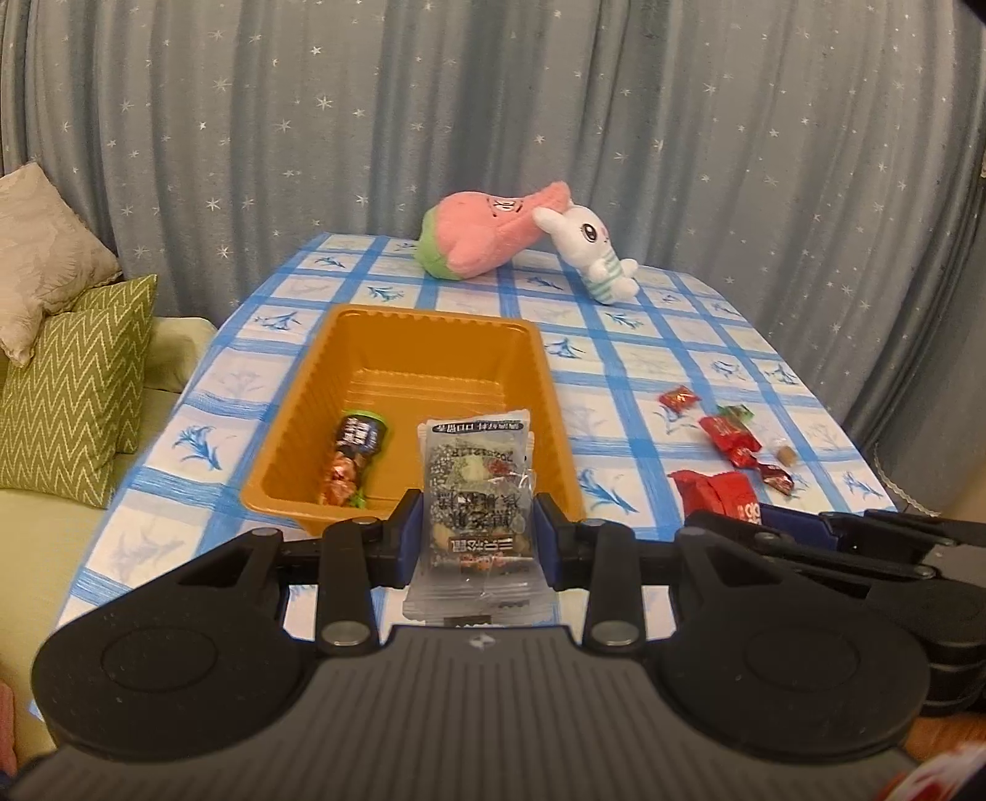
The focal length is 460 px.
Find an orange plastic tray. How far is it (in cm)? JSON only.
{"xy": [402, 365], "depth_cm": 48.3}
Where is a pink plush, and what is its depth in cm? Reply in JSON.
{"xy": [470, 231], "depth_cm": 63.0}
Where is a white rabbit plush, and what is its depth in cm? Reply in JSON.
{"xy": [580, 235], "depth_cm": 62.4}
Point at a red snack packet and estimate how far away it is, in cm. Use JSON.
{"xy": [727, 493], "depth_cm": 18.7}
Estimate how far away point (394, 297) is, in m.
0.627
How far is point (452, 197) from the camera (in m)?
0.664
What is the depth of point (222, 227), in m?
0.842
